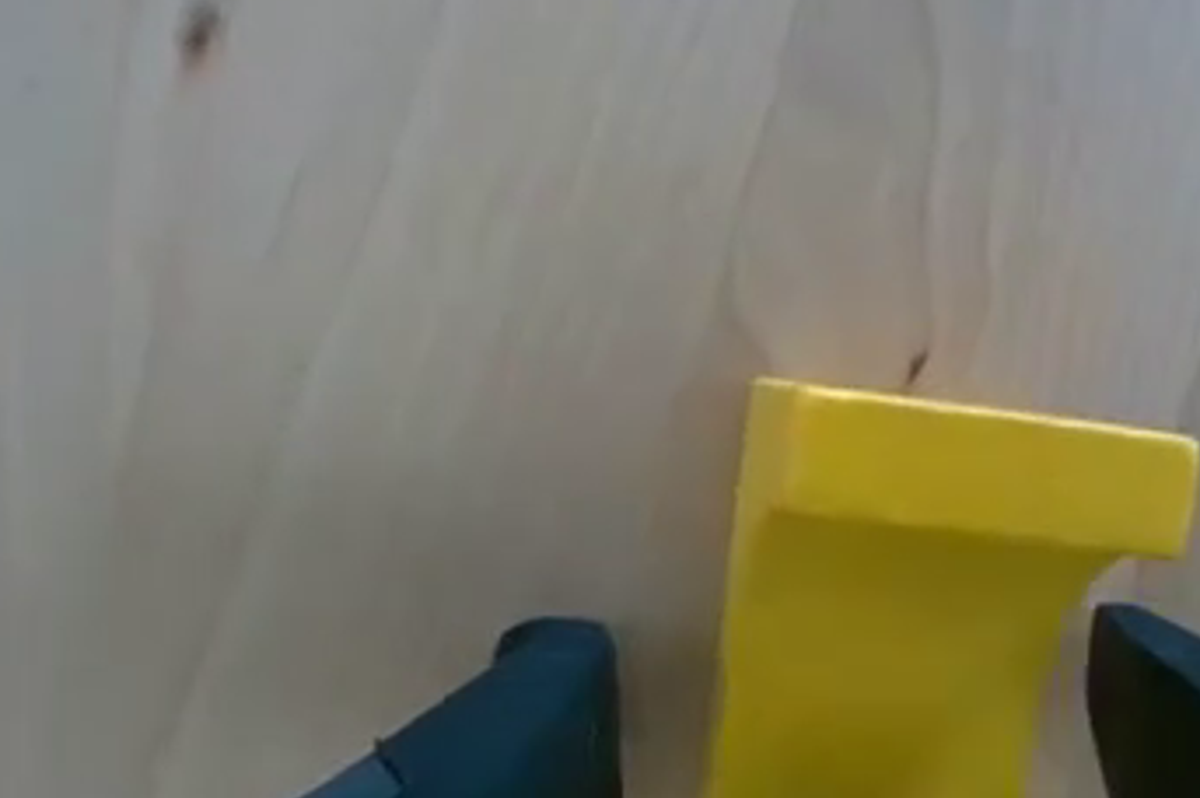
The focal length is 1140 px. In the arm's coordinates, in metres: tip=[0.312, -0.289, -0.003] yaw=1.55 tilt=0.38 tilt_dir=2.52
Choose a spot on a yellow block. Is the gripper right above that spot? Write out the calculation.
Yellow block: pixel (907, 701)
Going straight down, the gripper lands at: (838, 664)
Offset right in the picture ≈ 0.002 m
Offset up in the picture ≈ 0.000 m
Picture right, in the arm's axes = (cos(yaw), sin(yaw)) = (cos(1.55), sin(1.55)) = (0.021, 1.000)
Picture up, in the arm's axes = (-sin(yaw), cos(yaw)) = (-1.000, 0.021)
Move = offset right × picture right + offset up × picture up = 0.002 × (0.021, 1.000) + 0.000 × (-1.000, 0.021) = (0.000, 0.002) m
Target = tip + move = (0.312, -0.289) + (0.000, 0.002) = (0.312, -0.287) m
Length of the move = √(0.000² + 0.002²) = 0.002 m
Lined up (within 0.02 m)? 0.002 < 0.02, so yes
